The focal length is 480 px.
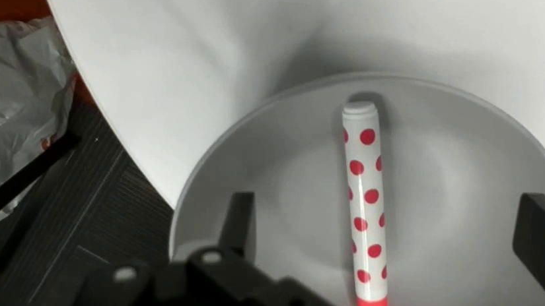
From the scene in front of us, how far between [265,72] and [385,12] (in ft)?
0.21

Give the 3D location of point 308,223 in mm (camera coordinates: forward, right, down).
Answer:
(273, 21, 40)

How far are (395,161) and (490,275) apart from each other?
76 mm

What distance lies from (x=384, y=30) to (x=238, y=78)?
0.08 meters

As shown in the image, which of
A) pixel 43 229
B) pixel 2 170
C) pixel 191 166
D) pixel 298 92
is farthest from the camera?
pixel 43 229

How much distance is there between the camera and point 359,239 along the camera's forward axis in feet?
0.84

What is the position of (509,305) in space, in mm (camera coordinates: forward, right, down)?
(231, 116, 74)

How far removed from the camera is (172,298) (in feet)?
0.37

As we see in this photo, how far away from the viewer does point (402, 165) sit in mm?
256

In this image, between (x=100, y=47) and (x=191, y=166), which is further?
(x=191, y=166)

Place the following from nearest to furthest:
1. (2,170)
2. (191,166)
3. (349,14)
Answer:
(349,14), (191,166), (2,170)

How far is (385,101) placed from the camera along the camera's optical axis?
23.3 centimetres

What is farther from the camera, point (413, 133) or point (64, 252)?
point (64, 252)

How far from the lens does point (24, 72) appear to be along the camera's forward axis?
2.856 feet

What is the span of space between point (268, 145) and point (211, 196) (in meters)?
0.04

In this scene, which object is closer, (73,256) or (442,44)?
(442,44)

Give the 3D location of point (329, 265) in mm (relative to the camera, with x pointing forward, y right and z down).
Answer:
(278, 33, 65)

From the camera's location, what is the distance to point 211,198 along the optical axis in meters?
0.21

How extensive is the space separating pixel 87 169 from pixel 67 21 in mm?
933

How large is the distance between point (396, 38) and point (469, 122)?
0.181ft

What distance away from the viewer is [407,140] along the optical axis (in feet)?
0.82

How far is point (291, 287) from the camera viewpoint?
9.7 cm

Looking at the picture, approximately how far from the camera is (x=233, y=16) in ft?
0.77
